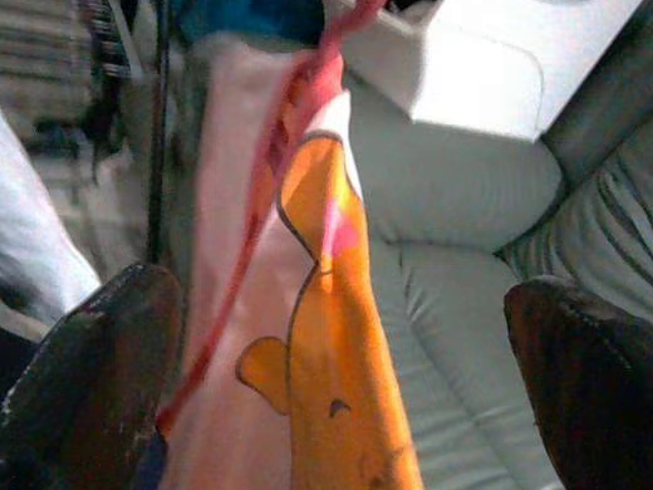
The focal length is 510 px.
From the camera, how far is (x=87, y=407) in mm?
61

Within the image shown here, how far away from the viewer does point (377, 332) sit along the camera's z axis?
0.398 ft

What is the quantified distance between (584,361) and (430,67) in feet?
2.20

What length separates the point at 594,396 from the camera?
0.07 m

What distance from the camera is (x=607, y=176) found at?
78.2 cm

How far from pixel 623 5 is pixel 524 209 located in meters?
0.31

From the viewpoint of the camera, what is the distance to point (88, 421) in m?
0.06

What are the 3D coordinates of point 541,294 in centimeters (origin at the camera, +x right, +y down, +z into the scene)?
(3.8, 0.9, 9.1)

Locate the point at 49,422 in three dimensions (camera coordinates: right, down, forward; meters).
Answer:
(-0.032, 0.021, 0.057)

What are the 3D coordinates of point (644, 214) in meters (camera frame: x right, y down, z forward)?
(0.437, -0.042, 0.721)

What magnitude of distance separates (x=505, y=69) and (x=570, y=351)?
2.463 ft

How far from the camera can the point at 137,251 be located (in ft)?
3.88

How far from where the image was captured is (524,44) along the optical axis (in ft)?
2.39

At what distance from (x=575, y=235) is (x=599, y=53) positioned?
279 mm

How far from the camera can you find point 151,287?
0.09 metres

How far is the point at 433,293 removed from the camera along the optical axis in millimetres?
751

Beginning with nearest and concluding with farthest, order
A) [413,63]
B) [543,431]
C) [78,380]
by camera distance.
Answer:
[78,380] < [543,431] < [413,63]

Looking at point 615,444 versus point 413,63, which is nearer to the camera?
point 615,444

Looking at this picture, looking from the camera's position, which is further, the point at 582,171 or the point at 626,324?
the point at 582,171

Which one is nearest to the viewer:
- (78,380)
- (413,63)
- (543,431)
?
(78,380)

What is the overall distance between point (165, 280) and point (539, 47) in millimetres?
783

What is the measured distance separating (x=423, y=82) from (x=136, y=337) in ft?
2.25

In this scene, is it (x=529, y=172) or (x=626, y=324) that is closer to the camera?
(x=626, y=324)
